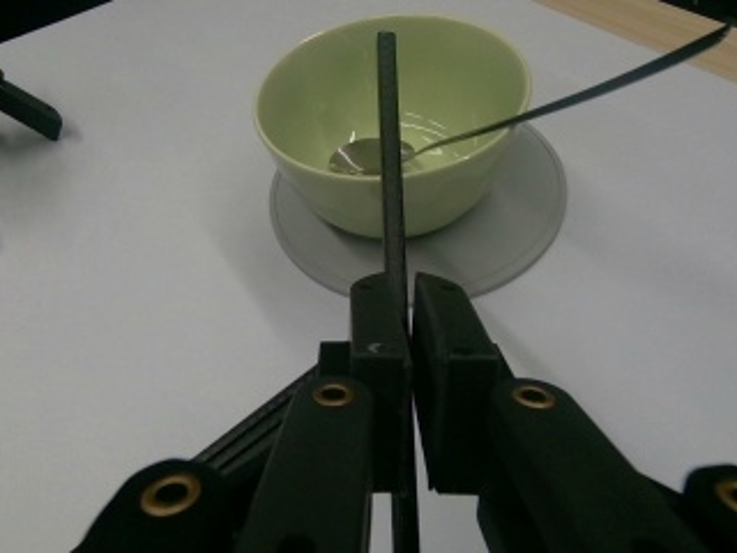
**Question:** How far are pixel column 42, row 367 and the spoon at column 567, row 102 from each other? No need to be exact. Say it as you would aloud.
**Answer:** twenty-six centimetres

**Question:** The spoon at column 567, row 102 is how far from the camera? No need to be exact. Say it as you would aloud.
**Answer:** eighteen centimetres

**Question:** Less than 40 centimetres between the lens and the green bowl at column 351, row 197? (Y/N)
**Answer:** Y

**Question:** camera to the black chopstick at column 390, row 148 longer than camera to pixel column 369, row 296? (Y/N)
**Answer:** Y

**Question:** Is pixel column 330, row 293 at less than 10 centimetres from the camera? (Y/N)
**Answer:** N

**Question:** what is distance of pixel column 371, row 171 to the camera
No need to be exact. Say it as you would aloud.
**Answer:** twenty-six centimetres

